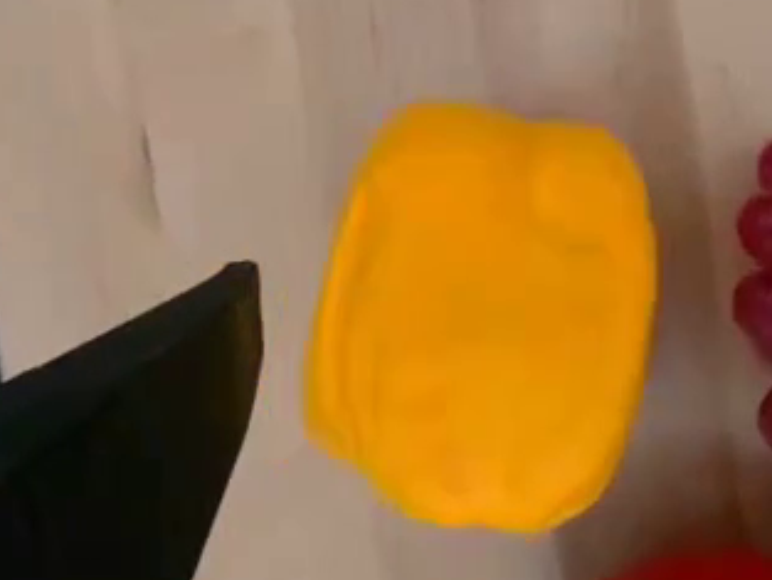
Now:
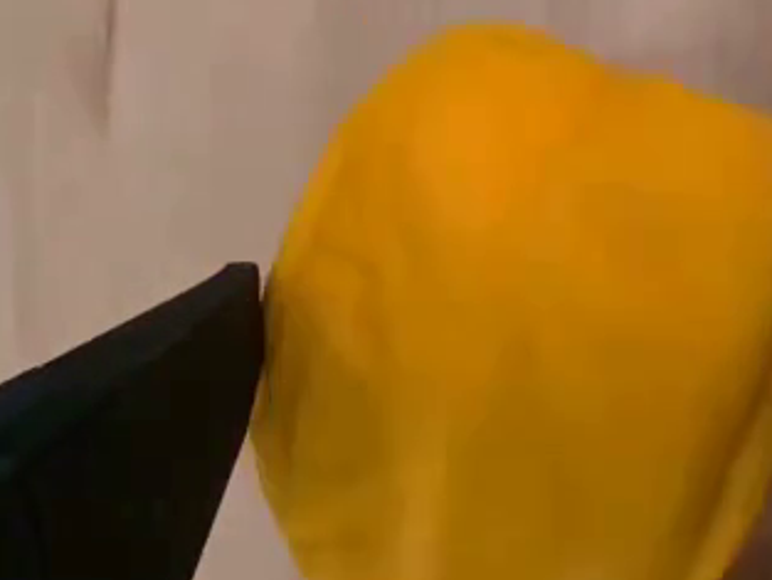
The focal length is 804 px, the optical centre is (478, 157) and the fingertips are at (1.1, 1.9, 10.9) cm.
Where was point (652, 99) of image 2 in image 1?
[558, 142]
